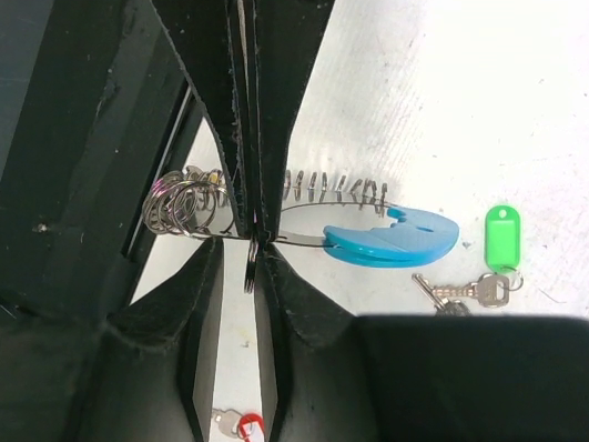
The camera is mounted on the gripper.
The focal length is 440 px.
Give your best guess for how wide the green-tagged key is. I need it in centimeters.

The green-tagged key: about 2.4 centimeters.

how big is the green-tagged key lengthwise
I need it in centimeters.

Maybe 4.9 centimeters.

